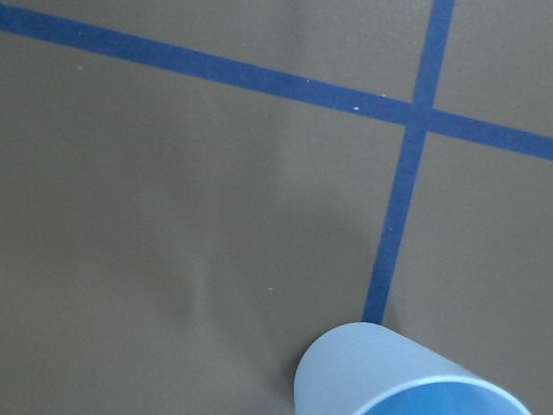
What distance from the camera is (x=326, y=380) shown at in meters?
0.179

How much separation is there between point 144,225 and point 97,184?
0.081 feet

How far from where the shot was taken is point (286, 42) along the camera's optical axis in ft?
0.678

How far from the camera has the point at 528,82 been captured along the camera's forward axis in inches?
8.76

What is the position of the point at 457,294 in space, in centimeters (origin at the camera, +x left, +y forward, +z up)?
(-8.4, 22.9, -4.1)

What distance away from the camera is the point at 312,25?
0.680 feet

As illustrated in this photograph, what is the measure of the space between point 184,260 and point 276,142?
0.063 meters

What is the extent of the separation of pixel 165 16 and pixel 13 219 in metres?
0.101

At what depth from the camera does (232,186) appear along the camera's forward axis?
0.210 metres

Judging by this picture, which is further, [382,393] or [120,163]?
[120,163]

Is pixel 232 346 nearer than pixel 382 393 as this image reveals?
No

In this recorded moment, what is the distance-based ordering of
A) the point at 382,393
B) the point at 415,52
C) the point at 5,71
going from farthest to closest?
the point at 415,52, the point at 5,71, the point at 382,393

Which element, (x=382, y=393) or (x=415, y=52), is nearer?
(x=382, y=393)

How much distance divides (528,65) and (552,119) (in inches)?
1.06

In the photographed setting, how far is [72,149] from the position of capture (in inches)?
7.87

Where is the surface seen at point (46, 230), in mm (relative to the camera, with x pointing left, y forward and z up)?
(93, 202, -9)

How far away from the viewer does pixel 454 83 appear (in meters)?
0.218

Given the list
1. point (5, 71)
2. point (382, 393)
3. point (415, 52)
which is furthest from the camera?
point (415, 52)

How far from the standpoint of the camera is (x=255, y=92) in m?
0.207

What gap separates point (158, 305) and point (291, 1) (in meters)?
0.138

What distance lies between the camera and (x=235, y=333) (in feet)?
0.710

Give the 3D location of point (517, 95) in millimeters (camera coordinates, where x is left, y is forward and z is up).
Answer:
(-108, 222, 50)

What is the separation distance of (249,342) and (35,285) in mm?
92
